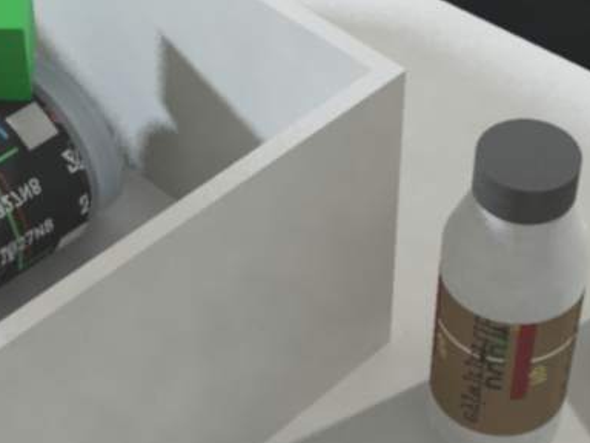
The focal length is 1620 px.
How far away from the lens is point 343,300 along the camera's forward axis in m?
0.51

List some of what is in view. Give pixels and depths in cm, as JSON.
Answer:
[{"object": "bottle", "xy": [509, 296], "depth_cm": 46.0}]

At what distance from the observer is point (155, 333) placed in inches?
17.40

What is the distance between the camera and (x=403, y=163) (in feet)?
2.02

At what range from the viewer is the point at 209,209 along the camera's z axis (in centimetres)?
43.0

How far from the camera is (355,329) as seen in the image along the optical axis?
529 mm

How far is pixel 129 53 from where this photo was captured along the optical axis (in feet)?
1.85

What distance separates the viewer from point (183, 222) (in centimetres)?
42.4

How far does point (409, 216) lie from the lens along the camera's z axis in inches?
23.44
